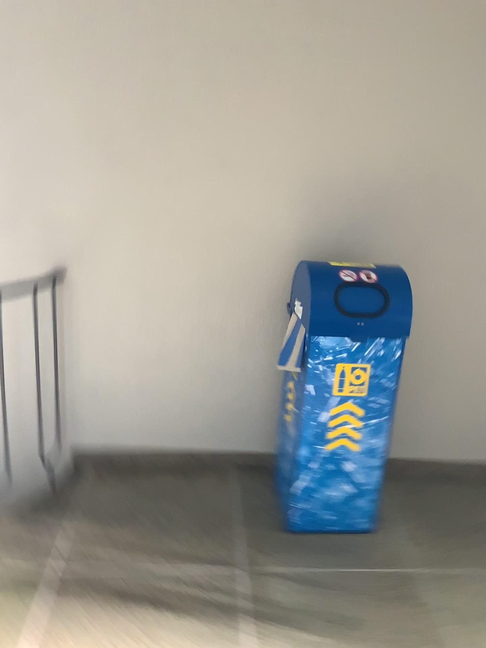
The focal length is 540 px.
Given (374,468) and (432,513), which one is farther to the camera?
(432,513)

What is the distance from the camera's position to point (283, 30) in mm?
2119

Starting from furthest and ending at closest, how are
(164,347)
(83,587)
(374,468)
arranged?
(164,347) → (374,468) → (83,587)

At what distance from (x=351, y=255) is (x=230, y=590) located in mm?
1430

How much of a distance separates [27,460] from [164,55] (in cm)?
189

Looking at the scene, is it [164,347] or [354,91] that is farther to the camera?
[164,347]

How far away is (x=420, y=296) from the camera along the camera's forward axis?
247 cm

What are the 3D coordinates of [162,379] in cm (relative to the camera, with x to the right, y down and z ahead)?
(-38, 27, 251)

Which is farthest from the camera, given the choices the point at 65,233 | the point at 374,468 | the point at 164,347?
the point at 164,347

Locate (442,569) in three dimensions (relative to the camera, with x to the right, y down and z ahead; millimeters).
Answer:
(747, 929, 2033)

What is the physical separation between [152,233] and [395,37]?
4.11ft

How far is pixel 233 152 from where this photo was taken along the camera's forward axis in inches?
88.1

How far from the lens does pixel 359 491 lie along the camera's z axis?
7.12 feet

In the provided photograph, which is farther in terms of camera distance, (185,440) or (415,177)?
(185,440)

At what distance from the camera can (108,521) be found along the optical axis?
7.26 ft

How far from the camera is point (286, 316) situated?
2.44 m

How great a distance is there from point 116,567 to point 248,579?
1.58 feet

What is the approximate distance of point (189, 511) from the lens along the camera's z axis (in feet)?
7.57

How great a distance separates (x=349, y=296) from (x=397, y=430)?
1.01m

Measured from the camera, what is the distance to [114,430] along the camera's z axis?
8.40 ft

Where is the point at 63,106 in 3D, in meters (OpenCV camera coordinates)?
(-0.72, -0.85, 2.14)

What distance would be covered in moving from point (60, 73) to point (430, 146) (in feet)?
5.01

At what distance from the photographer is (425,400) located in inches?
103
